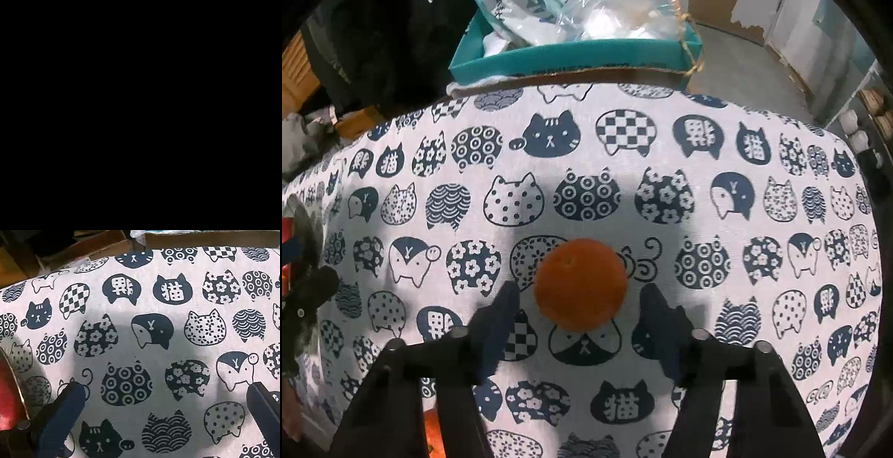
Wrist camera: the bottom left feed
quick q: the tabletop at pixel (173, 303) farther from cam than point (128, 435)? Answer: yes
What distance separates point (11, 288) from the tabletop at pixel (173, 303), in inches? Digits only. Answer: 8.1
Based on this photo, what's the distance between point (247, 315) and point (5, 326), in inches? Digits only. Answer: 10.9
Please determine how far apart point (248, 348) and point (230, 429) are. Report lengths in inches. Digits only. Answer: 3.1
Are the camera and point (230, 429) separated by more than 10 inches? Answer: no
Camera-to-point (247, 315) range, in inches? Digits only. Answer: 6.9
